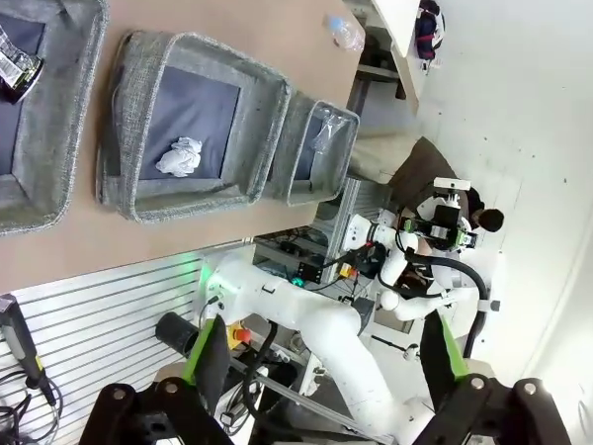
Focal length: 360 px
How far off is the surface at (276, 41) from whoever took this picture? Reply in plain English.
Depth: 0.608 metres.
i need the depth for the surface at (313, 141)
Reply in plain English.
0.843 metres from the camera.
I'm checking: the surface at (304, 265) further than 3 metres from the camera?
Nope.
